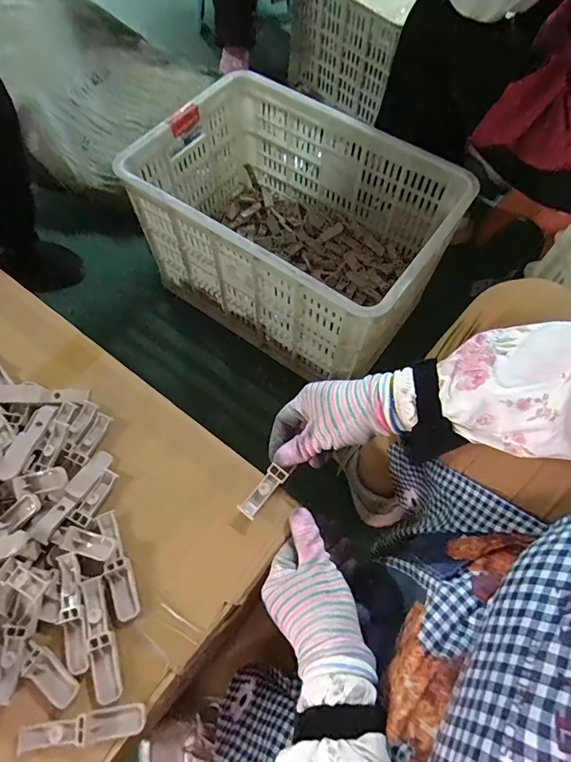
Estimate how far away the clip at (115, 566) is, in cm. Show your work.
Endpoints: (100, 514), (132, 620)
Real span: about 10.6 cm
Span in pixels = sqrt((132 - 100)^2 + (620 - 514)^2) = 111 px
Focal length: about 420 px
Depth = focal length * real span / span in pixels = 420 * 10.6 / 111 = 40.1 cm
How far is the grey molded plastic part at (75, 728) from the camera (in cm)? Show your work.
Endpoints: (17, 742), (146, 717)
Real span: about 10.8 cm
Span in pixels = sqrt((146 - 17)^2 + (742 - 717)^2) = 131 px
Depth = focal length * real span / span in pixels = 420 * 10.8 / 131 = 34.6 cm
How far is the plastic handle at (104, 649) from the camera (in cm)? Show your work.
Endpoints: (91, 578), (110, 704)
Real span: about 11.4 cm
Span in pixels = sqrt((110 - 91)^2 + (704 - 578)^2) = 127 px
Depth = focal length * real span / span in pixels = 420 * 11.4 / 127 = 37.7 cm
